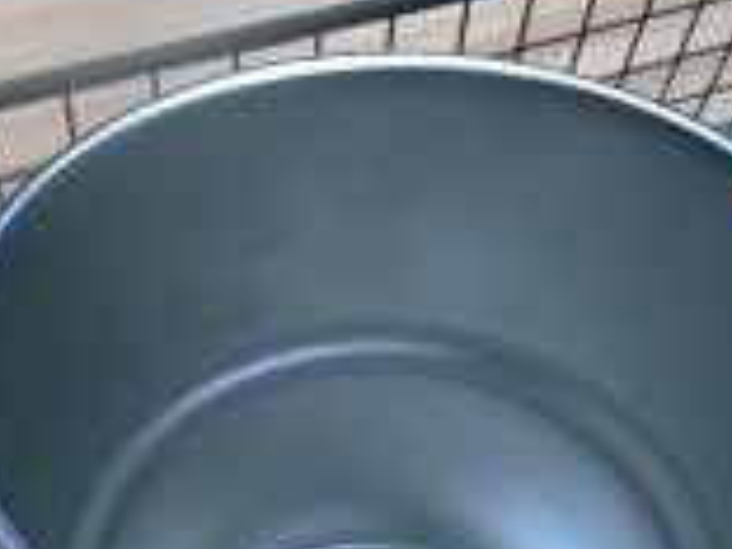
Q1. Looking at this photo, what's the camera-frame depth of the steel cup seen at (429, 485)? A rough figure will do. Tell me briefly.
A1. Looks like 13 centimeters.

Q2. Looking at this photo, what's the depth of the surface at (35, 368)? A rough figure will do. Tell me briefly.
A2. Looks like 9 centimeters.

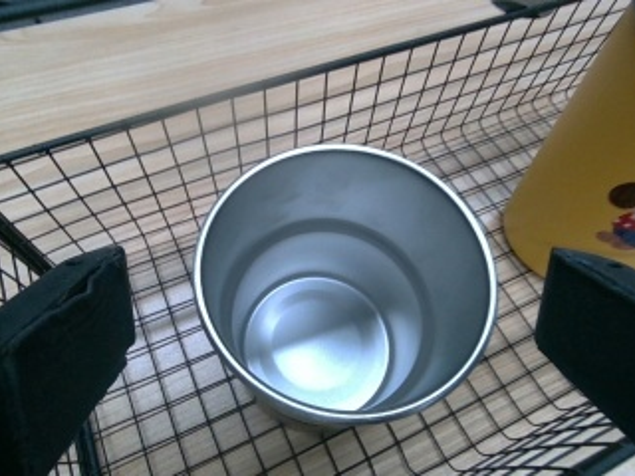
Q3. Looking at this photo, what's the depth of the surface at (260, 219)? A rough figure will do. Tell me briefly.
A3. Looks like 15 centimeters.

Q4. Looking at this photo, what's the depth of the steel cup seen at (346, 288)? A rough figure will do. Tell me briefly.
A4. Looks like 19 centimeters.

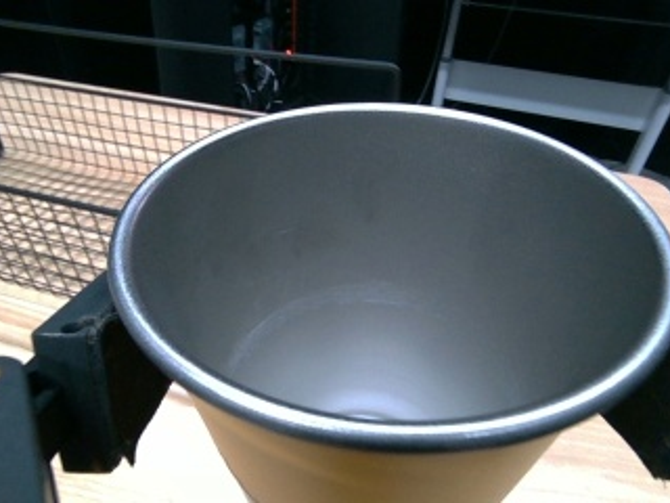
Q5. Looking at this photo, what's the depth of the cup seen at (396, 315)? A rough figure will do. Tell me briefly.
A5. Looks like 12 centimeters.

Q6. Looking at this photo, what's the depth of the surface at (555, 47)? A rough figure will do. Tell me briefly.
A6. Looks like 175 centimeters.

